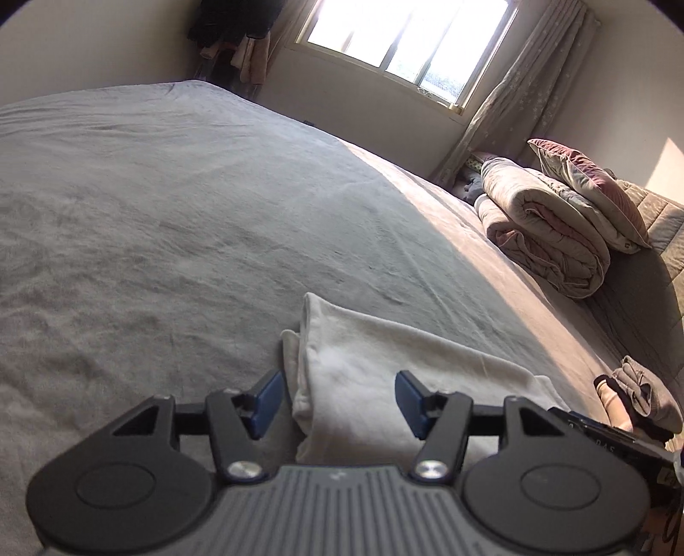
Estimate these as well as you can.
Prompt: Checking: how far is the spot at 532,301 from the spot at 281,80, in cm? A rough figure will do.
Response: 234

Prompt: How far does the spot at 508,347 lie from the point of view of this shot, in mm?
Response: 429

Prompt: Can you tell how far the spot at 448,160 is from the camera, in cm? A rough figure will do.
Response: 209

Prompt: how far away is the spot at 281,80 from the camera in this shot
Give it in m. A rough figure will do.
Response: 2.00

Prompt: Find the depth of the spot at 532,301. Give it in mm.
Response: 664

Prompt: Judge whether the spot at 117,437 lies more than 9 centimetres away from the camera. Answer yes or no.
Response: no

